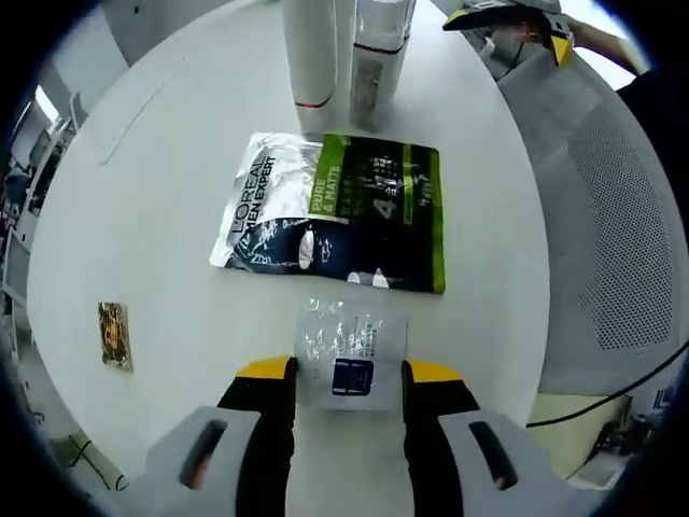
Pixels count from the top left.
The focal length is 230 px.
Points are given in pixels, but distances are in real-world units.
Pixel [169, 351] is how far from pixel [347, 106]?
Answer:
The real-world distance between pixel [347, 106] and pixel [169, 351] is approximately 246 millimeters.
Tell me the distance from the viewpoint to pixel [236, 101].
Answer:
Pixel [236, 101] lies at roughly 181 millimeters from the camera.
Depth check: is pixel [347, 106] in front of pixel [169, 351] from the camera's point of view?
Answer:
No.
